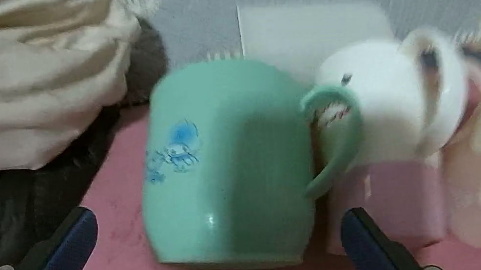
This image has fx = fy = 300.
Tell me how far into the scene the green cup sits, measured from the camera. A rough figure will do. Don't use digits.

One hundred fifteen millimetres.

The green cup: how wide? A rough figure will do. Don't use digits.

Eighty-nine millimetres.

